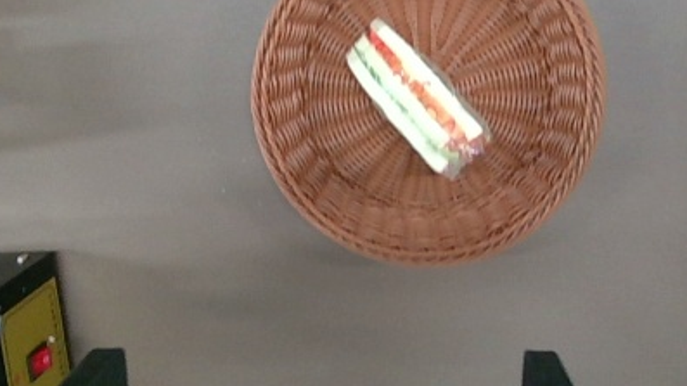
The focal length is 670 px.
how far in front of the tool tip is the sandwich, along the approach -> Close to 0.363 metres.
Across and up/down, how far is the sandwich from where the TCP is pointing? -> Approximately 0.042 metres to the right and 0.031 metres up.
